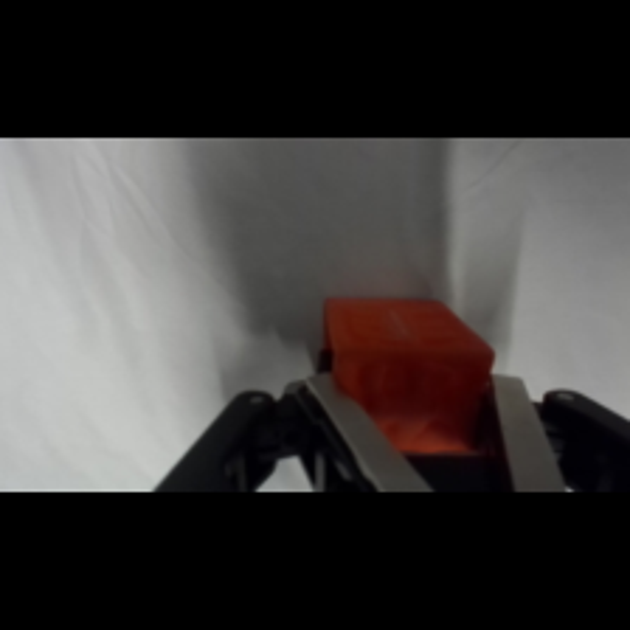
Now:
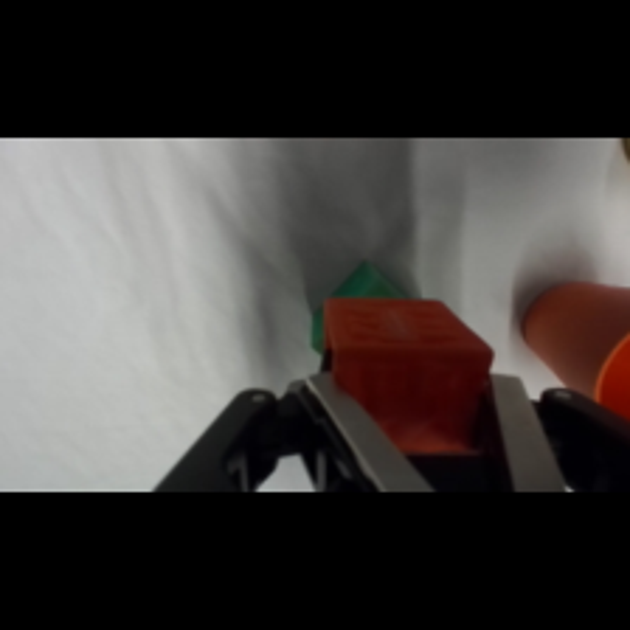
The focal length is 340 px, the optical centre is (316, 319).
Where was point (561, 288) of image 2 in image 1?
out of view
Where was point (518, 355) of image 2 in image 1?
out of view
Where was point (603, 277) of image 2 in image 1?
out of view
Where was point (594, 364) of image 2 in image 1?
out of view
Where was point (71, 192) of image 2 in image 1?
[99, 436]
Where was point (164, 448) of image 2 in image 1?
out of view
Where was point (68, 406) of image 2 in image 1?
out of view
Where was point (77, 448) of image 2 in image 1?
out of view
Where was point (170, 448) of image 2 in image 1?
out of view
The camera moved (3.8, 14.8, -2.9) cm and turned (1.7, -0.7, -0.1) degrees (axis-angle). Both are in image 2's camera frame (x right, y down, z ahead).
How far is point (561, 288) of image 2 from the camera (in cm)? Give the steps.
In image 1: out of view, so can't triangulate
Depth by eye ≈ 22.7 cm
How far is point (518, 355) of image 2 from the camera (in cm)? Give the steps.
In image 1: out of view, so can't triangulate
Depth by eye ≈ 25.0 cm
